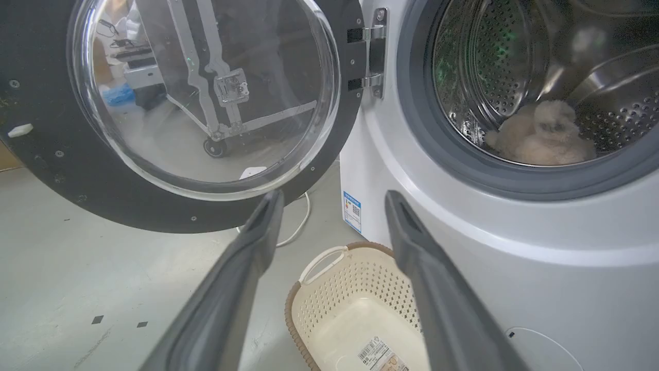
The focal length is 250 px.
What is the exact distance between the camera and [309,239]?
0.737m

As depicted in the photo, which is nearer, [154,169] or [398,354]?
[154,169]

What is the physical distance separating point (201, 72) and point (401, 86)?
303 mm

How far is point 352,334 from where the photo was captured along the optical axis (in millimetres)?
511

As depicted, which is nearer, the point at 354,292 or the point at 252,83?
the point at 252,83

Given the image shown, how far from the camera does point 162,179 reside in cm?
33.6

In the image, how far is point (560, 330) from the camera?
336mm

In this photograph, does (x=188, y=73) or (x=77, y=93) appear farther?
(x=188, y=73)

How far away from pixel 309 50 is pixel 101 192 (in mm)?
331

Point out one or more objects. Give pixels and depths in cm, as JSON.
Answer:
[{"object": "door", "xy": [51, 169], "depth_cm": 25.4}]

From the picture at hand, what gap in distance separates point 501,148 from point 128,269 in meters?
1.000

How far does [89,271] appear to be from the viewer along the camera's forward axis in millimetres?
686

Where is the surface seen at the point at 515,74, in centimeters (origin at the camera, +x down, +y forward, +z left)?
(-26.6, 59.2, -45.3)

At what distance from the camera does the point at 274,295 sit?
1.970ft

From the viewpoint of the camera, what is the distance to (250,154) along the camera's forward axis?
40.2 centimetres

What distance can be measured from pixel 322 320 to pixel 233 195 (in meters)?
0.329

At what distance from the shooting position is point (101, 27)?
251 millimetres

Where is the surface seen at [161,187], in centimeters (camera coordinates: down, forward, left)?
(0.4, 33.2, 22.2)
